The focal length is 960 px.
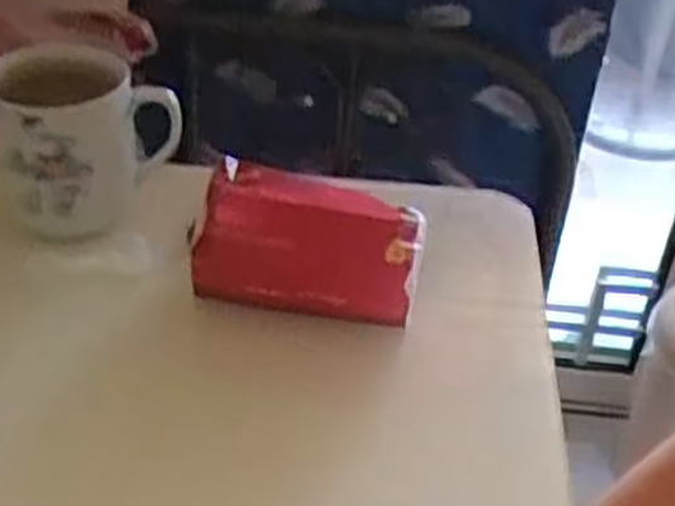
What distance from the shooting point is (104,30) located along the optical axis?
3.179 ft

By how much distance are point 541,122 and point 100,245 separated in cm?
63.1

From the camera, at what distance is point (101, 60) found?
0.749m

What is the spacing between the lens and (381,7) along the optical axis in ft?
3.341

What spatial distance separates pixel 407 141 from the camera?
1.215 m

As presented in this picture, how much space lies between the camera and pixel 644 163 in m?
2.176

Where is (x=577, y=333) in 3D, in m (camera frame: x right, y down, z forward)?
(0.380, 0.128, 1.523)

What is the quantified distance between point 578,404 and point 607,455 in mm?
105

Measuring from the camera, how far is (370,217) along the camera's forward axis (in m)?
0.647

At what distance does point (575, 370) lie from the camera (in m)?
1.543

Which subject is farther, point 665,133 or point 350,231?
point 665,133

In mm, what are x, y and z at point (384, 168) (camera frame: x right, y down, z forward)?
(63, -113, 1279)

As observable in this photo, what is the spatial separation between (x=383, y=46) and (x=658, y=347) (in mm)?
558

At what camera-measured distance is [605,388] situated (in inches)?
61.15

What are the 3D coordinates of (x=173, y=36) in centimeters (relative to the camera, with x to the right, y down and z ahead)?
(-20.6, -27.1, 120.4)

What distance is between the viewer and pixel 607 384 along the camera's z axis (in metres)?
1.557

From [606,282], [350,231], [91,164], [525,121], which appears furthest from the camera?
[606,282]

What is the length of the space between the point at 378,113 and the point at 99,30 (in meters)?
0.370

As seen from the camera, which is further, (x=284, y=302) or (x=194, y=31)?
(x=194, y=31)

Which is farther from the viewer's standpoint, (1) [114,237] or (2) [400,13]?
(2) [400,13]

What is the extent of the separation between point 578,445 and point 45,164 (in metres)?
1.131

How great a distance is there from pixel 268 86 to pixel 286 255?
1.988 ft

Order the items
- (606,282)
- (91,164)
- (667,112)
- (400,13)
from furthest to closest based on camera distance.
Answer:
(667,112)
(606,282)
(400,13)
(91,164)
